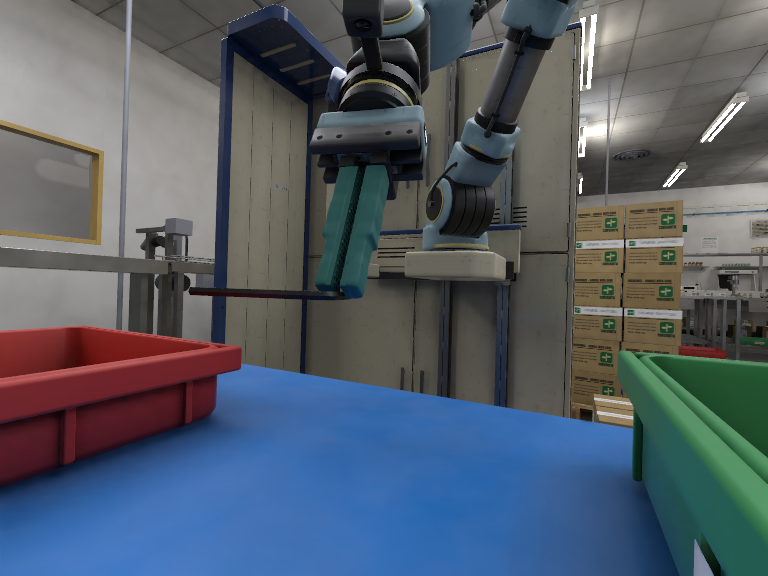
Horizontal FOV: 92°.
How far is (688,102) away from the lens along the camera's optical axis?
4718 millimetres

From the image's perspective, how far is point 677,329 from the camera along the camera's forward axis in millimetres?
2154

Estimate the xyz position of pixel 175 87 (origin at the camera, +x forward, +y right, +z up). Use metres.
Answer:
(4.176, -2.345, 2.255)

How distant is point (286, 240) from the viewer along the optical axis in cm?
106.9

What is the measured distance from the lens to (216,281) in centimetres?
87.0

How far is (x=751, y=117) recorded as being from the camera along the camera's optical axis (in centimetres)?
505.8

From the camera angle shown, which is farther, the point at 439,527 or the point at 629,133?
the point at 629,133

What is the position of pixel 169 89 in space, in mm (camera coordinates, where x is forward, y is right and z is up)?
(4115, -2377, 2200)

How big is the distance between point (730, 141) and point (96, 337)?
8282 mm

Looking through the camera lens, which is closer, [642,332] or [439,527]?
[439,527]

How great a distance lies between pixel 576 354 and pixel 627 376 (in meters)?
2.601

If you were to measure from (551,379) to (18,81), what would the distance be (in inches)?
173.05

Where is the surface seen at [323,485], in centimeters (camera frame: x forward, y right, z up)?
(14.1, -2.3, -7.5)

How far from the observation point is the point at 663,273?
2.191 metres

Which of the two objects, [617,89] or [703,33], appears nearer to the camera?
[703,33]

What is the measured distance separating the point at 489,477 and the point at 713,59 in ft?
18.287

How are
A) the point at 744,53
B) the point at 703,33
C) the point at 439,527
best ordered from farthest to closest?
the point at 744,53 → the point at 703,33 → the point at 439,527

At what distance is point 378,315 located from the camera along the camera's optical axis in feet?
3.415

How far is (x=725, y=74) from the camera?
13.471ft

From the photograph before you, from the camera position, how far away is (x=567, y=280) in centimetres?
82.6

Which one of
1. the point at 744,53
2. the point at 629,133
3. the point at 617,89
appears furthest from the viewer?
the point at 629,133

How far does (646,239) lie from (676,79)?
11.042 ft

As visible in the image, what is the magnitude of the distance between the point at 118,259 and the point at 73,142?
218.8 cm
